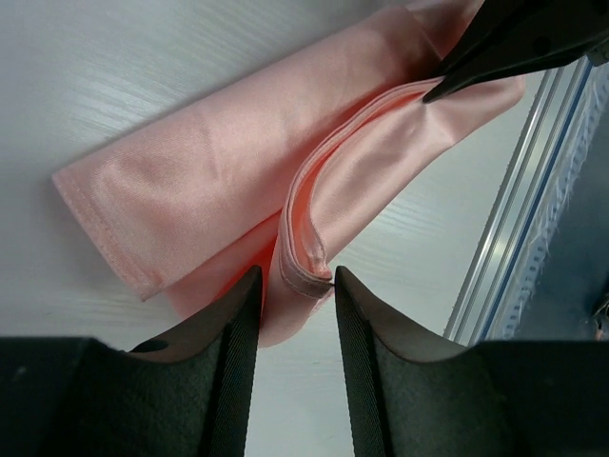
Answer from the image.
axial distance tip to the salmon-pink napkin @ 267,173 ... 5.2cm
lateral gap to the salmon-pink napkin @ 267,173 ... left by 1.4cm
